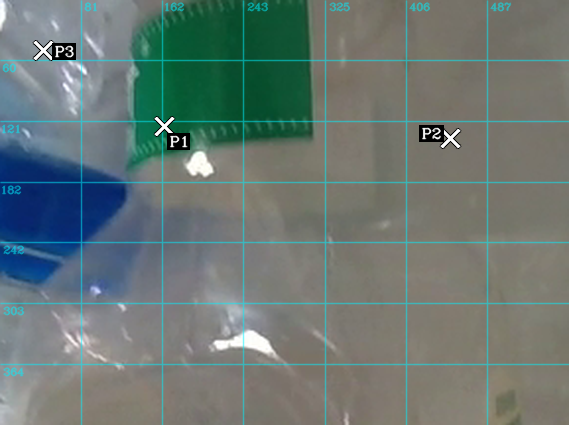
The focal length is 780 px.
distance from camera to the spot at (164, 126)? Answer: It's roughly 9.4 cm from the lens.
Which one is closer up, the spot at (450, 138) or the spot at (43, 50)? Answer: The spot at (450, 138) is nearer the lens.
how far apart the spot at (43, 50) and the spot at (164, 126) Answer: Best guess: 7.1 cm.
